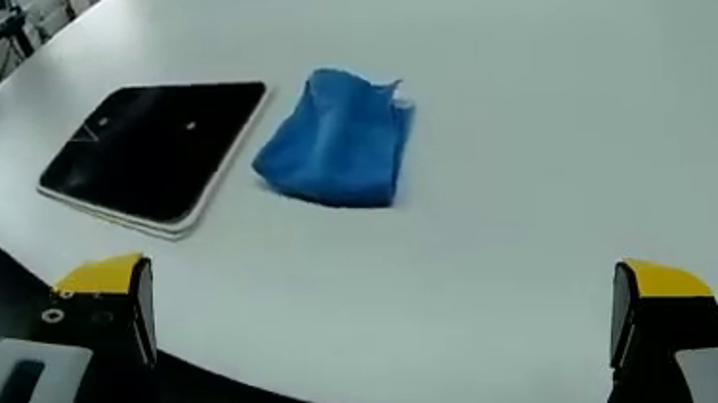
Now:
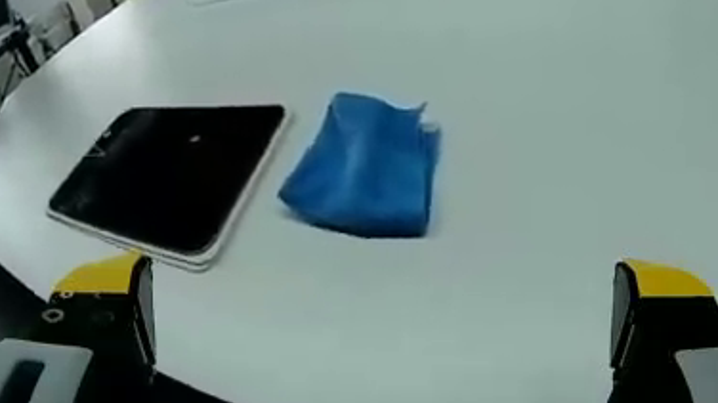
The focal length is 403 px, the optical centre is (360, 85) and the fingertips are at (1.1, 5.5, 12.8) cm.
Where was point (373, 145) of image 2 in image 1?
[347, 119]
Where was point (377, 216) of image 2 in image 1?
[346, 187]
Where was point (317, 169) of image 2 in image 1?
[291, 141]
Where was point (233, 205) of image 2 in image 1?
[211, 177]
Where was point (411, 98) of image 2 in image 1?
[387, 75]
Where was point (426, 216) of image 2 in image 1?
[393, 187]
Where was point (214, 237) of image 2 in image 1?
[191, 207]
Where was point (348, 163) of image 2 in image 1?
[321, 136]
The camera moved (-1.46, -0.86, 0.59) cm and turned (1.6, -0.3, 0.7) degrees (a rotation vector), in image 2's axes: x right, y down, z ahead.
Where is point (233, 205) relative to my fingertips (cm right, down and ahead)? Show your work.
Same point in image 1: (211, 177)
Lens distortion: too large to triangulate
Estimated depth: about 25.6 cm
Right of the camera: about -8.6 cm
Down from the camera: about 8.1 cm
From the fingertips = (right, down, depth) - fingertips = (-8.6, 8.1, 25.6) - (1.1, 5.5, 12.8) = (-9.7, 2.6, 12.8) cm
Is that point where the fingertips would close? no
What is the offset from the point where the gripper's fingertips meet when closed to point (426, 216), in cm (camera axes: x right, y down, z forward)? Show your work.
Same point in image 1: (393, 187)
Lens distortion: too large to triangulate
Estimated depth: about 22.0 cm
Right of the camera: about 3.8 cm
Down from the camera: about 7.5 cm
From the fingertips = (right, down, depth) - fingertips = (3.8, 7.5, 22.0) - (1.1, 5.5, 12.8) = (2.7, 2.0, 9.2) cm
Is that point where the fingertips would close? no
